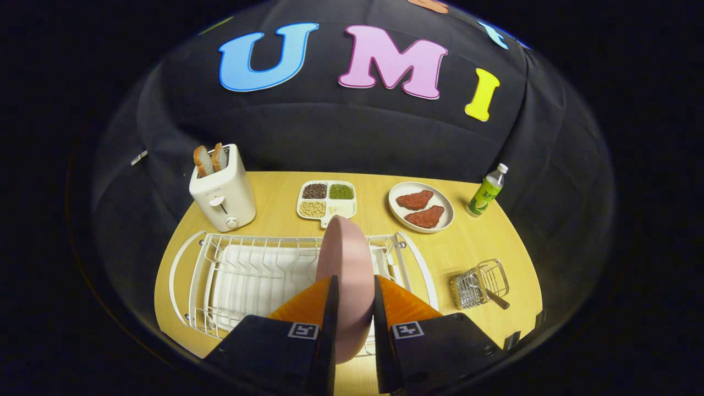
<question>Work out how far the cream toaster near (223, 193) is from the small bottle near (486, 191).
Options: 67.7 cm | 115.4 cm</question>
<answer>67.7 cm</answer>
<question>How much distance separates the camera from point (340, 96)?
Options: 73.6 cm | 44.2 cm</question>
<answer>44.2 cm</answer>
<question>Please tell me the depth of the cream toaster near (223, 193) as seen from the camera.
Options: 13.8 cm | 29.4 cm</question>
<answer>29.4 cm</answer>
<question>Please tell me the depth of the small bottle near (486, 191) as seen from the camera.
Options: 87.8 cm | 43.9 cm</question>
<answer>43.9 cm</answer>
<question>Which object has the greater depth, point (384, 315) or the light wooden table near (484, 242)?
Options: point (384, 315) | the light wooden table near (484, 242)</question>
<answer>the light wooden table near (484, 242)</answer>
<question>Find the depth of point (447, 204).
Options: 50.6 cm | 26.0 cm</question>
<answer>50.6 cm</answer>
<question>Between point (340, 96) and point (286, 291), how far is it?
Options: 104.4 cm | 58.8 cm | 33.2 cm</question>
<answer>58.8 cm</answer>
